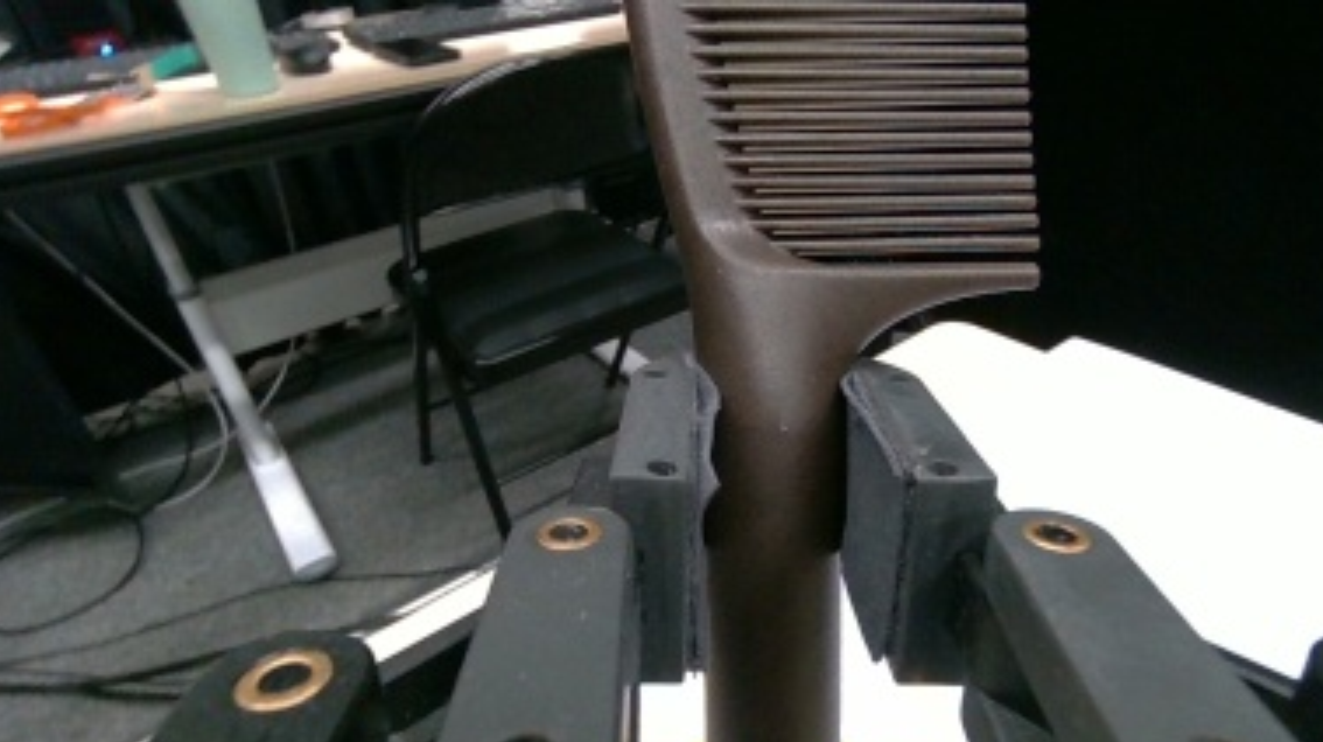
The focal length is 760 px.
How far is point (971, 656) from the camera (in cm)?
8.0
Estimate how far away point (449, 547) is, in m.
1.284
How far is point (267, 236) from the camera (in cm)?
148.6
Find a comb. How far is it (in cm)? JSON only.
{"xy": [838, 117], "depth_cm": 10.3}
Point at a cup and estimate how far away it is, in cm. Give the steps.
Pixel: (246, 64)
Edges: (204, 52), (264, 36)
Span in pixels = sqrt((264 - 204)**2 + (52 - 36)**2) = 62 px
Physical span ~ 6.4 cm
Depth = focal length * physical span / span in pixels = 760 * 6.4 / 62 = 78.5 cm
